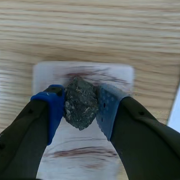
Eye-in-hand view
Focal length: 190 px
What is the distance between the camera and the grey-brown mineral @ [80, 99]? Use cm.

12.9 cm

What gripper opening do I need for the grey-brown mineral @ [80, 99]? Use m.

0.023 m

